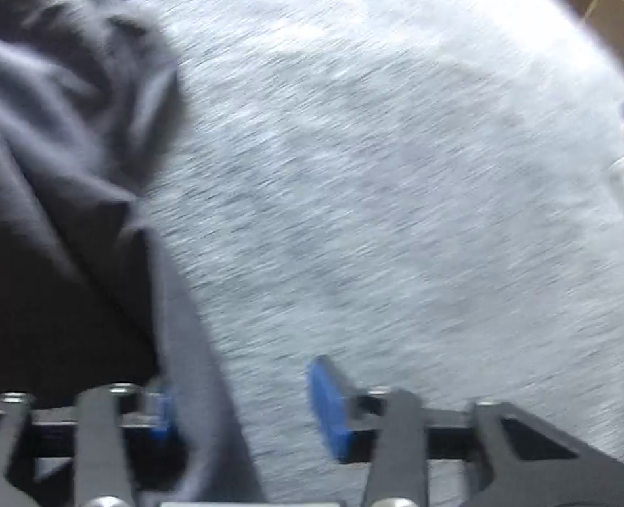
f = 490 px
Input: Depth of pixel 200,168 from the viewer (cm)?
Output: 23.7
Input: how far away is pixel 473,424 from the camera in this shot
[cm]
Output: 8.8
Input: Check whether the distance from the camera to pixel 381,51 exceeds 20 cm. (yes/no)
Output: Yes.
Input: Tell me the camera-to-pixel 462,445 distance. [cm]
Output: 9.0
